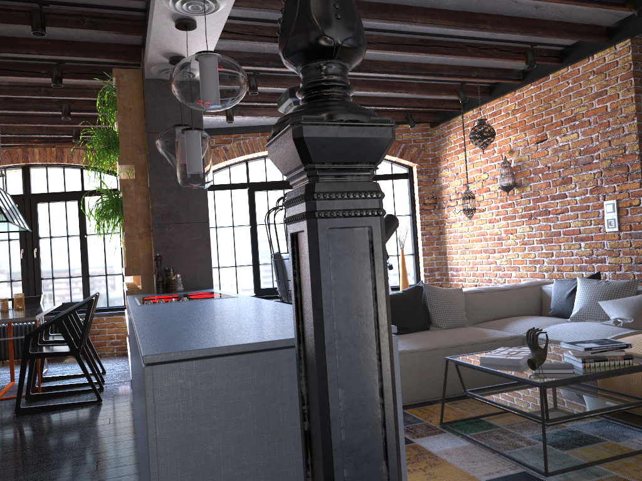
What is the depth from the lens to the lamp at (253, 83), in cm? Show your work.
Edge pixels: (251, 73), (253, 95)
Actual size across the view: about 20.1 cm
Size in pixels = sqrt((253 - 251)^2 + (95 - 73)^2) = 22 px
Focal length: about 560 px
Distance from the camera = focal length * actual size / size in pixels = 560 * 20.1 / 22 = 511.6 cm
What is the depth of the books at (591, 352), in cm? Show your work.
Edge pixels: (559, 346), (630, 349)
Actual size across the view: about 35.6 cm
Size in pixels = sqrt((630 - 559)^2 + (349 - 346)^2) = 71 px
Distance from the camera = focal length * actual size / size in pixels = 560 * 35.6 / 71 = 280.8 cm
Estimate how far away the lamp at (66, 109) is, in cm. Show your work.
Edge pixels: (65, 102), (66, 120)
Actual size across the view: about 17.9 cm
Size in pixels = sqrt((66 - 65)^2 + (120 - 102)^2) = 18 px
Distance from the camera = focal length * actual size / size in pixels = 560 * 17.9 / 18 = 556.9 cm
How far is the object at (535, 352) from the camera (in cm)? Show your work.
Edge pixels: (532, 327), (535, 370)
Actual size across the view: about 19.8 cm
Size in pixels = sqrt((535 - 532)^2 + (370 - 327)^2) = 43 px
Distance from the camera = focal length * actual size / size in pixels = 560 * 19.8 / 43 = 257.9 cm
